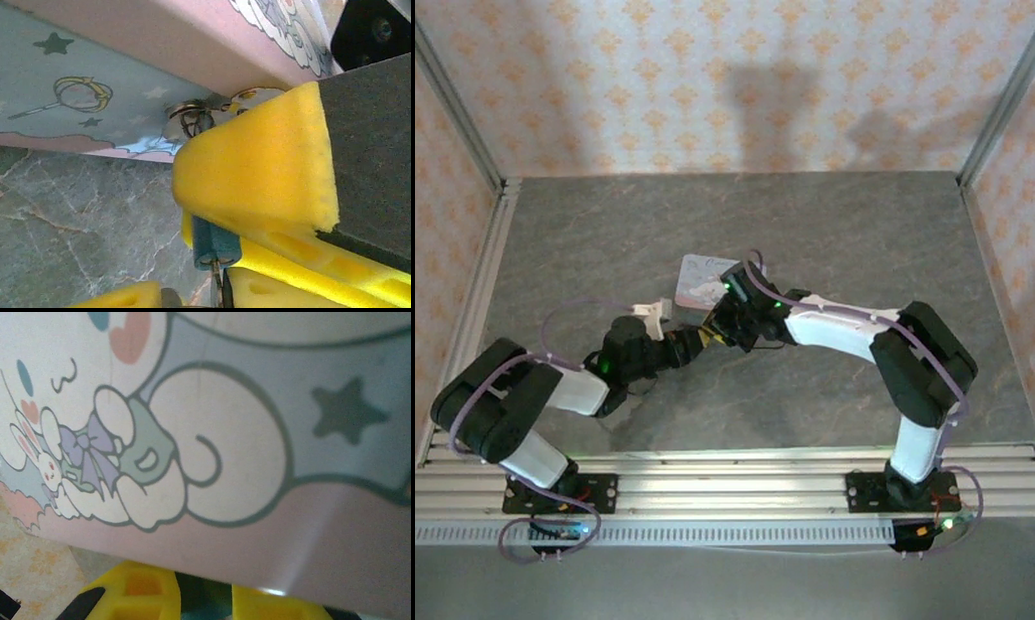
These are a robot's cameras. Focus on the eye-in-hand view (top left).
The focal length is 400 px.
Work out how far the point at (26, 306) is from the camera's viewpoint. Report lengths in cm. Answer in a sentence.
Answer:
The depth of the point at (26, 306) is 12.0 cm.
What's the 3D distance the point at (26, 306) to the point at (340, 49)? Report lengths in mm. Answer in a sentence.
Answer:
The segment joining the point at (26, 306) and the point at (340, 49) has a length of 154 mm.
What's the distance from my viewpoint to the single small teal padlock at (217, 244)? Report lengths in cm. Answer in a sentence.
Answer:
Seen from the camera, the single small teal padlock at (217, 244) lies at a depth of 9.4 cm.
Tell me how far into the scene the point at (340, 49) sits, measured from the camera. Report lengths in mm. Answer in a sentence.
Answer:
The distance between the lens and the point at (340, 49) is 171 mm.
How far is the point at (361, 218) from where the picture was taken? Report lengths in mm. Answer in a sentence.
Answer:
The range from the camera to the point at (361, 218) is 75 mm.
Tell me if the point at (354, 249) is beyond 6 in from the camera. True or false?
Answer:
false
